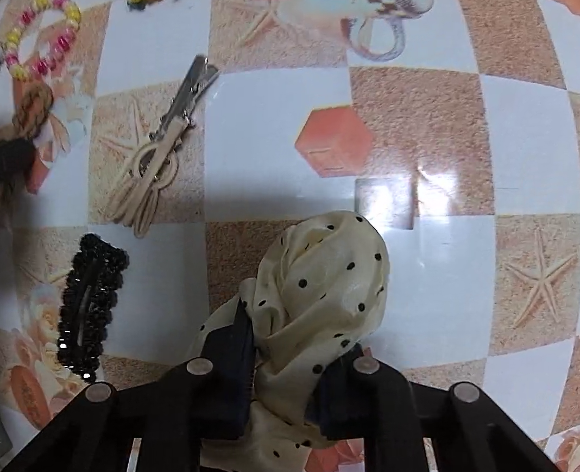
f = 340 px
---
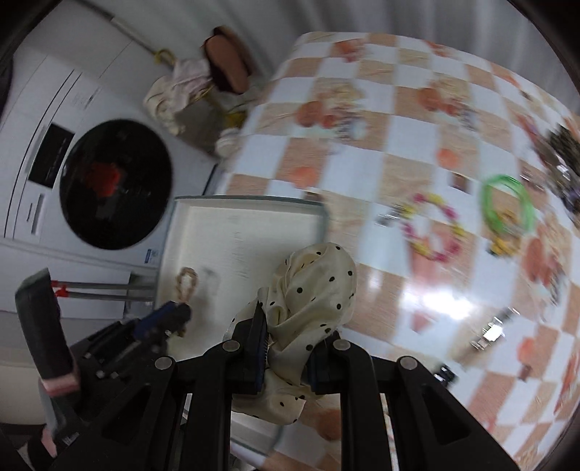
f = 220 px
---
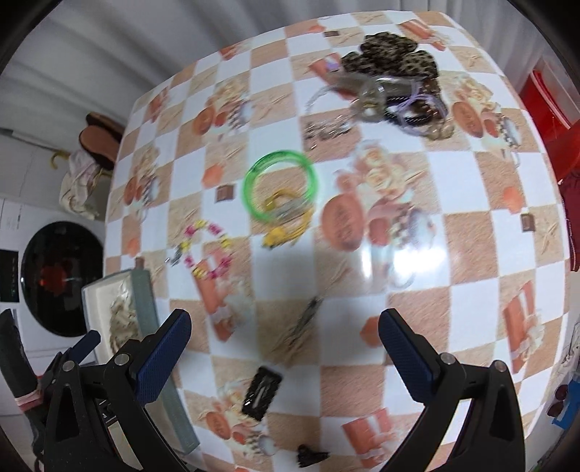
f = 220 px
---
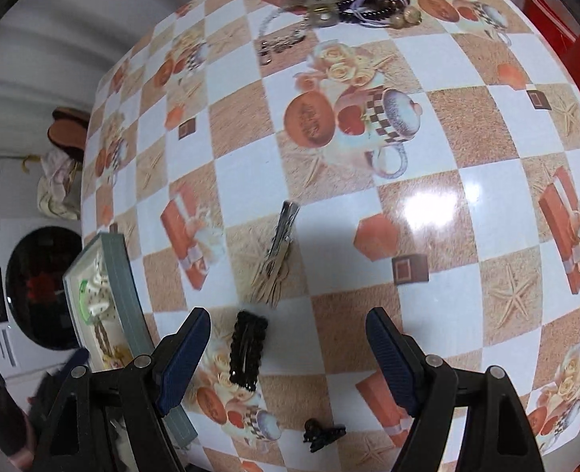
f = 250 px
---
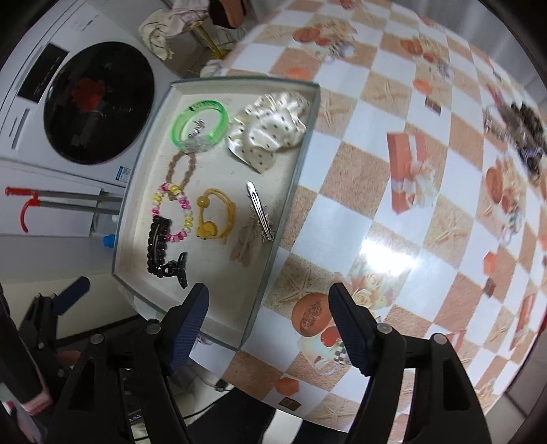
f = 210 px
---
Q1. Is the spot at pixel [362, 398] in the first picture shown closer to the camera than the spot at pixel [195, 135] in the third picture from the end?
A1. Yes

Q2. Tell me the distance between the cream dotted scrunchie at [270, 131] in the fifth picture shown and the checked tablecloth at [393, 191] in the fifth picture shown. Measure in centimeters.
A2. ~14.0 cm

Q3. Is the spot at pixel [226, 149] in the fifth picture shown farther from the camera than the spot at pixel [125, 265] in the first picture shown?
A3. Yes

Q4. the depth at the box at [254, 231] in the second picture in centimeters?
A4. ~26.2 cm

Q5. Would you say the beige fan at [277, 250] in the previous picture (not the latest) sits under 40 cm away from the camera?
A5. Yes

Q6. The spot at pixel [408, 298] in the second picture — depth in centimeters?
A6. ~19.2 cm

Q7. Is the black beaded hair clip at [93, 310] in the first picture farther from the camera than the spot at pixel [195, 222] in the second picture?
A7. No

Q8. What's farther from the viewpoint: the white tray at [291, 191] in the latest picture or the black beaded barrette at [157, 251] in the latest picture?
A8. The black beaded barrette

